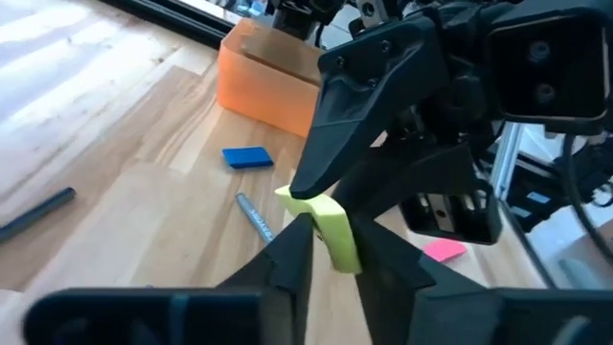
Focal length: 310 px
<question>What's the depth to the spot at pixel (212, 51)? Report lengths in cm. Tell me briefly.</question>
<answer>Roughly 44.3 cm.</answer>
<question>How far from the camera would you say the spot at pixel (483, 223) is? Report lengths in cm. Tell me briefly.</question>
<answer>About 15.3 cm from the camera.</answer>
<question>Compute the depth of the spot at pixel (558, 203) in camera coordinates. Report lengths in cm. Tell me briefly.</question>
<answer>About 59.4 cm.</answer>
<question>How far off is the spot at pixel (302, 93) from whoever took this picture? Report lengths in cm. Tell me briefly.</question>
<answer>About 32.9 cm.</answer>
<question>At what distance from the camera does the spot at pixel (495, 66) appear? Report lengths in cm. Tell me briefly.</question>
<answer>Looks like 13.7 cm.</answer>
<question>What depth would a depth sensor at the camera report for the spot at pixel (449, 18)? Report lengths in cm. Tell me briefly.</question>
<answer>About 14.1 cm from the camera.</answer>
